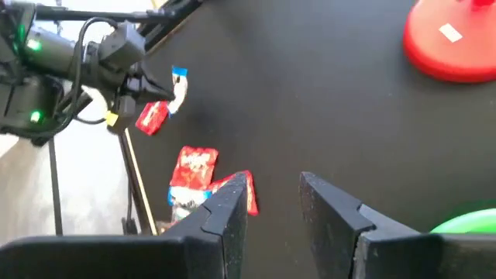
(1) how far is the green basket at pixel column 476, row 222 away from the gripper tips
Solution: Close to 15.8 cm.
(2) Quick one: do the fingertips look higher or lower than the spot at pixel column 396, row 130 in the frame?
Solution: In the frame, the fingertips appear lower than the spot at pixel column 396, row 130.
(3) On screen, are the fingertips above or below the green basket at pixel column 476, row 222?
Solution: In the picture, the fingertips are above the green basket at pixel column 476, row 222.
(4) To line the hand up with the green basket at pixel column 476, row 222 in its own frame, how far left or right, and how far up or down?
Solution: It's 14.1 cm to the right and 5.6 cm down in the gripper's frame.
